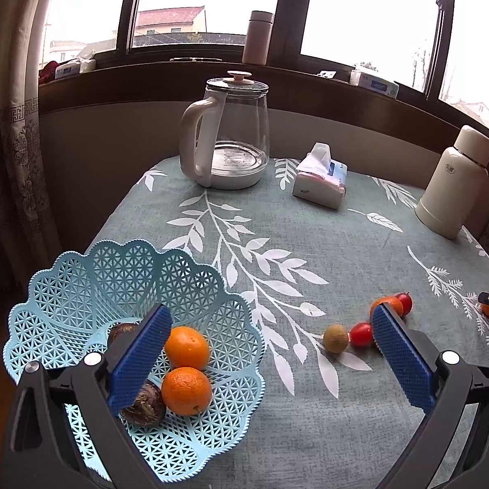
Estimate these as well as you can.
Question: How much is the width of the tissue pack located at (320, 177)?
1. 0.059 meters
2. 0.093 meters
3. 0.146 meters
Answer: 2

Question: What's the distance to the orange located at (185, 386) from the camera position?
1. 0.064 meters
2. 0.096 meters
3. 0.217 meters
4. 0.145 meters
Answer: 4

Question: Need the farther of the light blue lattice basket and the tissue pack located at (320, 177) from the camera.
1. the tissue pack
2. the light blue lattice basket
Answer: 1

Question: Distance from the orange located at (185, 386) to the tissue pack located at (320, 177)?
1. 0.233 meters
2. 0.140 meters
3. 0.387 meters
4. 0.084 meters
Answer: 3

